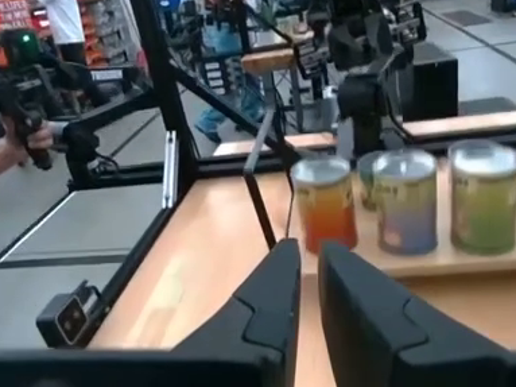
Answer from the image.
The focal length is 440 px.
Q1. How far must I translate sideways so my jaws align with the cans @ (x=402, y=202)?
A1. Right 122 mm.

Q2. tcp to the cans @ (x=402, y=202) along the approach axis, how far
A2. 327 mm.

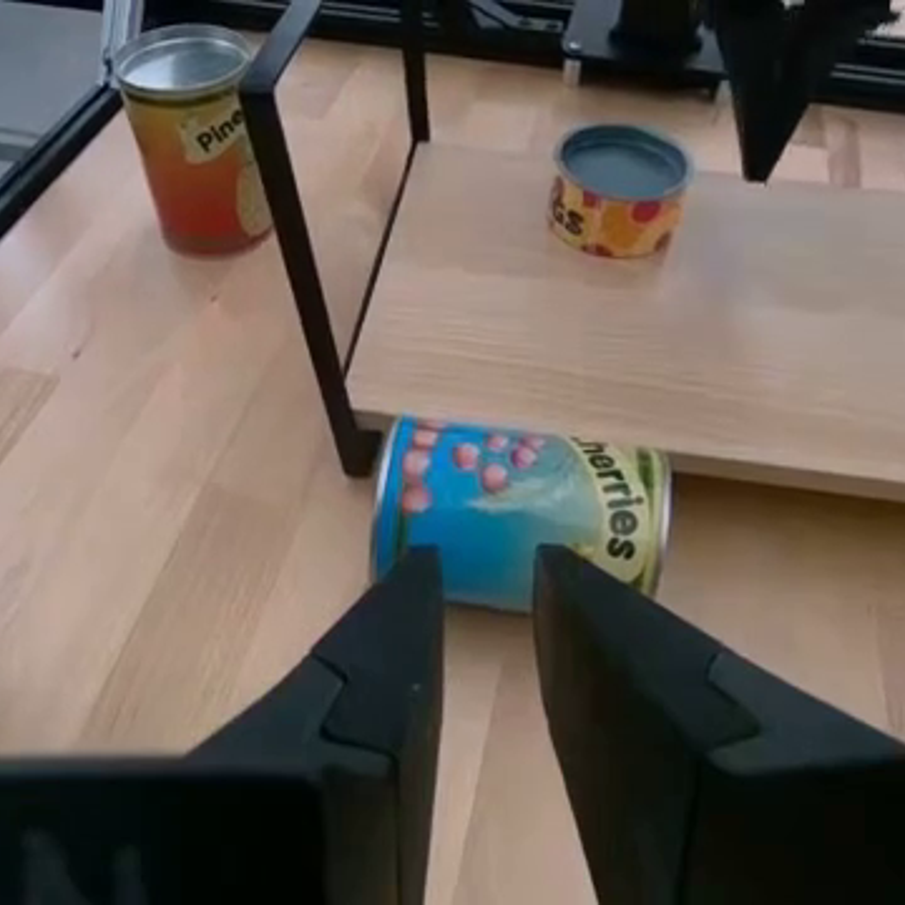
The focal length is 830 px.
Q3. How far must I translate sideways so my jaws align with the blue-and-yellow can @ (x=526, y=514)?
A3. Right 23 mm.

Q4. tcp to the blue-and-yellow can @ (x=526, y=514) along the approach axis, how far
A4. 157 mm.

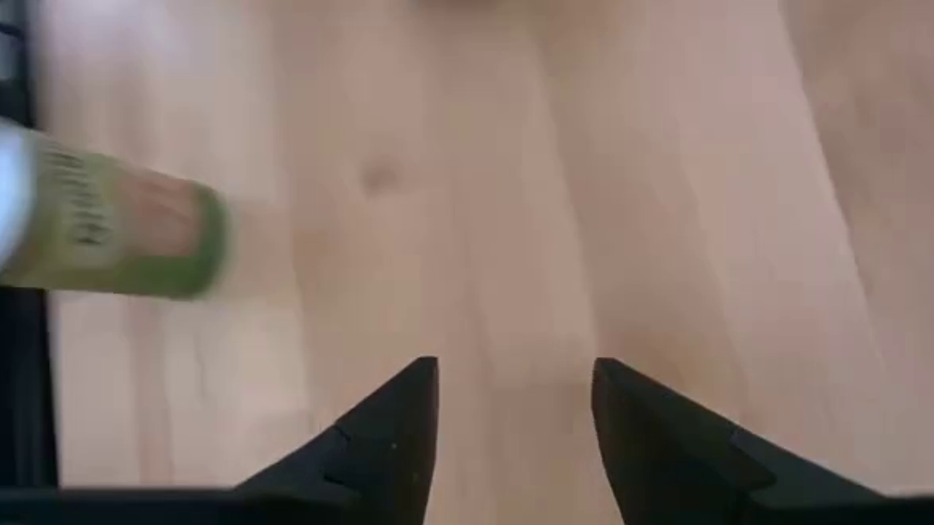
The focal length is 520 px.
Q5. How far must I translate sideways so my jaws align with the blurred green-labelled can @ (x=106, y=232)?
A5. Left 167 mm.

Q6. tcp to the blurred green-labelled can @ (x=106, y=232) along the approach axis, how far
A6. 118 mm.

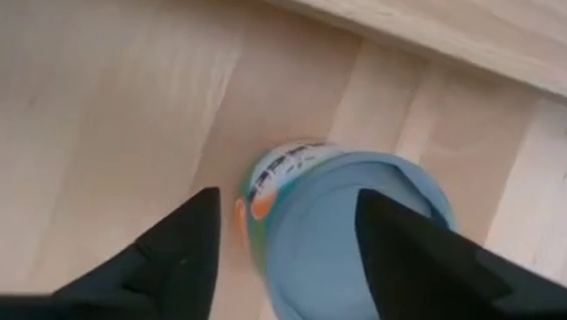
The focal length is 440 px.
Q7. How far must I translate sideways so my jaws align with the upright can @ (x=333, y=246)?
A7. Right 16 mm.

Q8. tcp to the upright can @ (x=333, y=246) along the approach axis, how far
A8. 21 mm.

